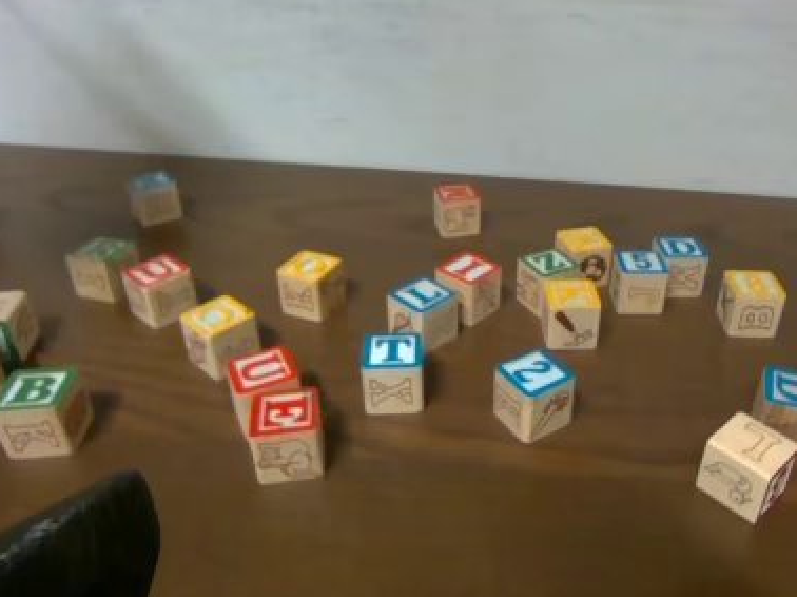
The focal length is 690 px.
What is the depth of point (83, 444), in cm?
33.2
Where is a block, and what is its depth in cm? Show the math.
Location: (534, 380)
Opposite edges: (494, 412), (573, 377)
Span in the image = √((573 - 494)² + (412 - 377)²) = 86 px
True span ≈ 4.5 cm
Distance = focal length · true span / span in the image = 690 · 4.5 / 86 = 36.1 cm
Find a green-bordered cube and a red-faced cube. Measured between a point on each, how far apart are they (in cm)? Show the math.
Green-bordered cube: pixel (43, 403), depth ≈ 30.9 cm
Red-faced cube: pixel (469, 275), depth ≈ 41.5 cm
Offset across the image ≈ 20.0 cm
Depth offset = 41.5 - 30.9 = 10.6 cm
Total distance = √(offset across the image² + depth offset²) = √(20.0² + 10.6²) = 22.6 cm
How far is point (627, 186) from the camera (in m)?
0.61
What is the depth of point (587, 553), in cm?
28.6
